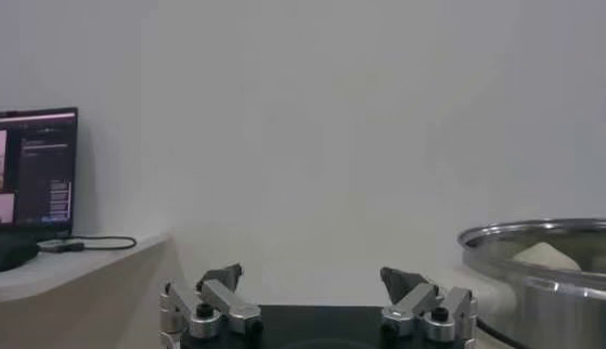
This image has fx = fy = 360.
How far away from the viewer does the spot at <307, 33> sit?
=> 670 mm
Measure the spot at <602, 206> to the spot at <394, 36>, straight line.
=> 474 mm
Report the point-to-point distance between the spot at <307, 33> and the spot at <350, 9>.
=> 89 mm
How far back from the lens is the spot at <350, 9>?
=> 661 mm
Find the distance between the spot at <438, 50> and the camera.
=> 644 mm
For this image, determine the depth of the spot at <394, 36>.
=> 652 mm
The spot at <438, 50> from the spot at <400, 134>, distance?
=> 164 mm
